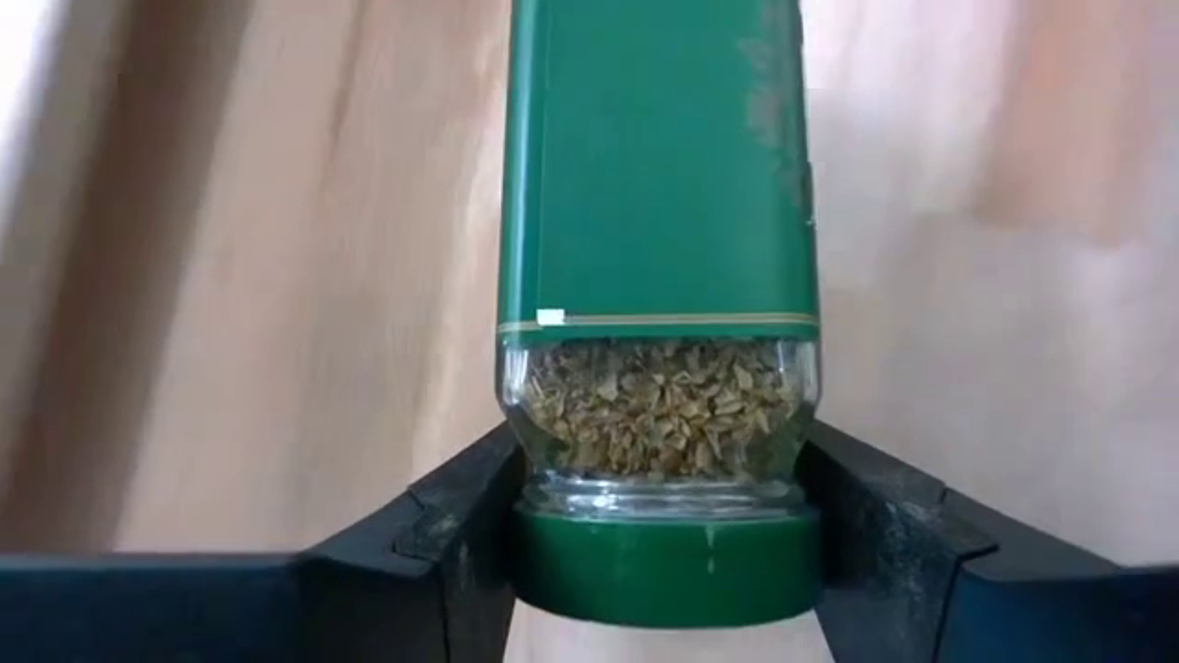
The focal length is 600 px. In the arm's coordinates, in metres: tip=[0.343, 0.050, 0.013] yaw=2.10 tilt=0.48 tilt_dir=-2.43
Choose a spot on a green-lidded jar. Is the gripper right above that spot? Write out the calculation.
Green-lidded jar: at (656, 360)
Where the gripper would land: (649, 440)
Gap right in the image: about 0.002 m
Gap up in the image: about 0.012 m
Image right, in the arm's axes = (cos(yaw), sin(yaw)) = (cos(2.10), sin(2.10)) = (-0.505, 0.863)
Image up, in the arm's axes = (-sin(yaw), cos(yaw)) = (-0.863, -0.505)
Move = gap right * image right + gap up * image up = 0.002 * (-0.505, 0.863) + 0.012 * (-0.863, -0.505) = (-0.011, -0.004) m
Target = tip + move = (0.343, 0.050) + (-0.011, -0.004) = (0.332, 0.046) m
Distance to move = sqrt((-0.011)^2 + (-0.004)^2) = 0.012 m
Lined up (within 0.02 m)? 0.012 < 0.02, so yes
